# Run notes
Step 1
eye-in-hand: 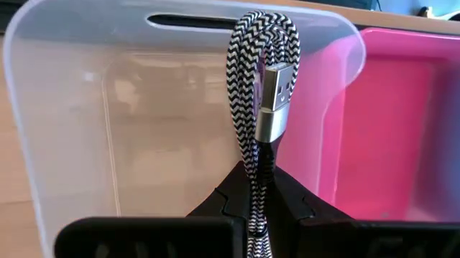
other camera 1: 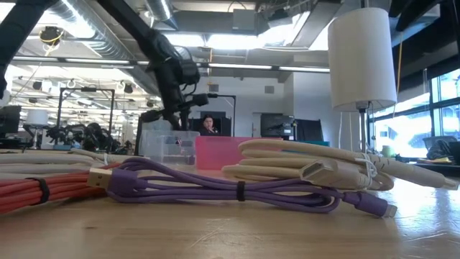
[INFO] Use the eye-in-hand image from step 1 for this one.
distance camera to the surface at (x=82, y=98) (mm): 142
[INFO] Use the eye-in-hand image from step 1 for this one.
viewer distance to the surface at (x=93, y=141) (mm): 148
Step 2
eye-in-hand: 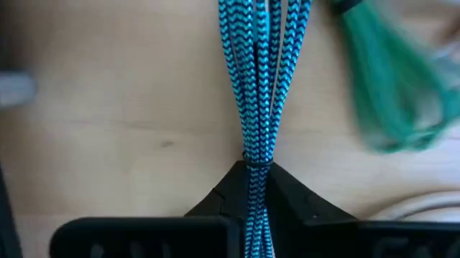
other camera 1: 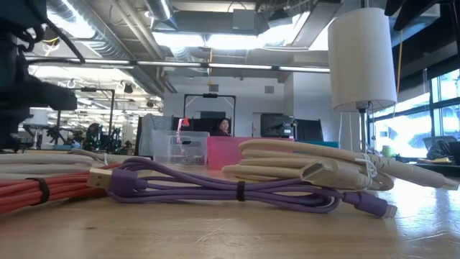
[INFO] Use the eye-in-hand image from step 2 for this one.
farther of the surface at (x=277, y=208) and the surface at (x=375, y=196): surface at (x=375, y=196)
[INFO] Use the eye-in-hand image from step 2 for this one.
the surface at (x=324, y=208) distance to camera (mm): 63
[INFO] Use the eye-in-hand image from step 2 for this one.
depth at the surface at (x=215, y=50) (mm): 99
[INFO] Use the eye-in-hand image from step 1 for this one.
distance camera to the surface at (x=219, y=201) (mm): 67
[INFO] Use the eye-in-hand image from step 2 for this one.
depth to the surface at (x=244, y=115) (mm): 95
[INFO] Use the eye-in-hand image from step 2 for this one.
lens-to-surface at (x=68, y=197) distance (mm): 117
